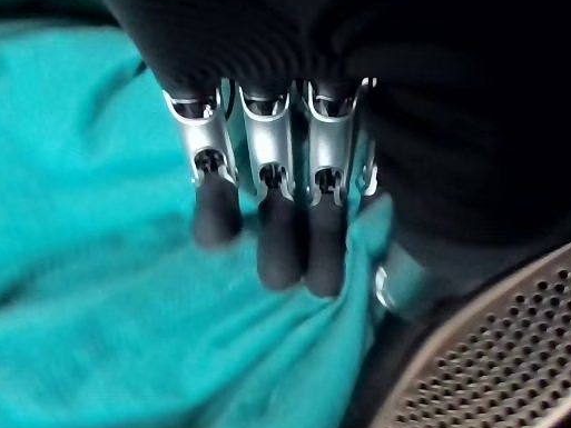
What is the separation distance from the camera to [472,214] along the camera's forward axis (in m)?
0.05

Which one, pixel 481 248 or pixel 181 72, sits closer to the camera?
pixel 481 248

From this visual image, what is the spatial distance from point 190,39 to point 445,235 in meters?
0.08

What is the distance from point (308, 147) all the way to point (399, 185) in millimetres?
38

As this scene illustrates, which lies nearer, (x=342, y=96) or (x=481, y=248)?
(x=481, y=248)

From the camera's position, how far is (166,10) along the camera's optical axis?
82 millimetres

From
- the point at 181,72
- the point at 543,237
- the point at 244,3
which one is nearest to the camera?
the point at 543,237

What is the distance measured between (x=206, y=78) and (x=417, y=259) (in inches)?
3.12

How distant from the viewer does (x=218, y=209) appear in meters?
0.08

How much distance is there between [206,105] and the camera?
0.12 m

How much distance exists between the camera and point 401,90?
0.08 metres

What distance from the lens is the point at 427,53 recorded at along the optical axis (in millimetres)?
69

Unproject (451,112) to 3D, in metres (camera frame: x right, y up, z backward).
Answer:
(0.037, 0.023, -0.076)

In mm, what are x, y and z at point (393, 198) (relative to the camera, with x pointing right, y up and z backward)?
(25, 4, -78)

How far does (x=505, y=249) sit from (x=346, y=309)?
89 mm

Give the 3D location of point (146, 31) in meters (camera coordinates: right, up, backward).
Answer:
(-0.034, 0.045, -0.089)

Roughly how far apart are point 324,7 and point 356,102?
0.04 meters

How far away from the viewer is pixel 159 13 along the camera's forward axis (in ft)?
0.27

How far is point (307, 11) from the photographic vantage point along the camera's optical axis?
0.231 ft

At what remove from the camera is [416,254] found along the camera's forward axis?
0.07 metres

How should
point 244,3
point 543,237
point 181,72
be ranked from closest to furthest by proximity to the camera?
point 543,237 < point 244,3 < point 181,72

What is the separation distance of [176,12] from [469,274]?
0.276 ft
